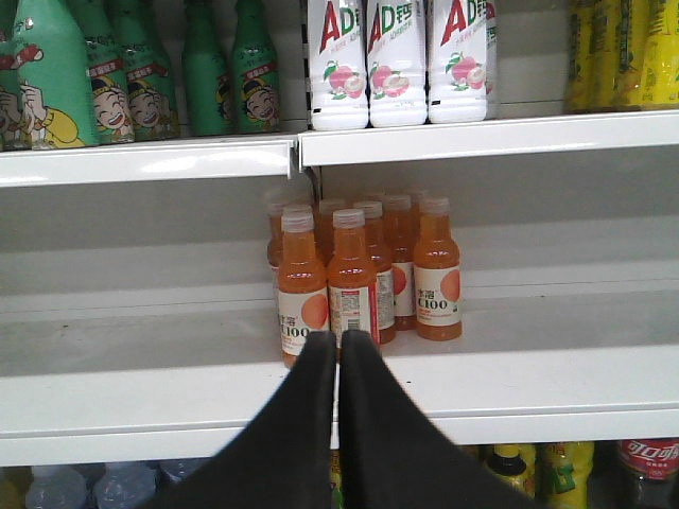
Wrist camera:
Query: Give me the range from the camera to the point at (112, 41).
[A] 7.1 inches [B] 12.9 inches [C] 23.6 inches [D] 3.9 inches
Result: C
Query: From where the camera stands, is the point at (143, 28) or the point at (465, 51) closer?
[A] the point at (465, 51) [B] the point at (143, 28)
Result: A
Query: Find the real distance, not the image one, between the point at (345, 427) and the point at (556, 334).
[A] 16.7 inches [B] 10.1 inches [C] 27.7 inches
Result: C
Query: The point at (345, 427) or the point at (223, 363), which one's closer?
[A] the point at (223, 363) [B] the point at (345, 427)
Result: B
